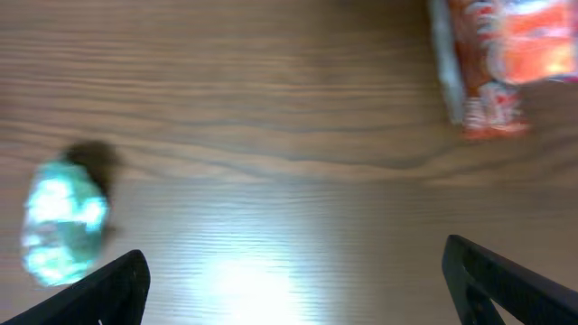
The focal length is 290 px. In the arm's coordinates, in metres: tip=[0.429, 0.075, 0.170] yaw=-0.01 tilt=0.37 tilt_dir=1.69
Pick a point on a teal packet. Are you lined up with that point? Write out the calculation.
Teal packet: at (62, 225)
Spot straight below the gripper: (296, 186)
Error right in the image: about -0.201 m
Error up in the image: about -0.031 m
Image right, in the arm's axes = (cos(yaw), sin(yaw)) = (cos(-0.01), sin(-0.01)) = (1.000, -0.010)
Image up, in the arm's axes = (-sin(yaw), cos(yaw)) = (0.010, 1.000)
Move = error right * image right + error up * image up = -0.201 * (1.000, -0.010) + (-0.031) * (0.010, 1.000) = (-0.201, -0.029) m
New position = tip + move = (0.429, 0.075) + (-0.201, -0.029) = (0.228, 0.046) m
Length of the move = sqrt((-0.201)^2 + (-0.029)^2) = 0.203 m
Lined up (within 0.02 m)? 0.203 >= 0.02, so no
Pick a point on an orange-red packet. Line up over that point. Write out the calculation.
Orange-red packet: at (501, 54)
Spot straight below the gripper: (296, 186)
Error right in the image: about 0.152 m
Error up in the image: about 0.107 m
Image right, in the arm's axes = (cos(yaw), sin(yaw)) = (cos(-0.01), sin(-0.01)) = (1.000, -0.010)
Image up, in the arm's axes = (-sin(yaw), cos(yaw)) = (0.010, 1.000)
Move = error right * image right + error up * image up = 0.152 * (1.000, -0.010) + 0.107 * (0.010, 1.000) = (0.153, 0.105) m
New position = tip + move = (0.429, 0.075) + (0.153, 0.105) = (0.582, 0.180) m
Length of the move = sqrt(0.153^2 + 0.105^2) = 0.186 m
Lined up before moving (within 0.02 m)? 0.186 >= 0.02, so no
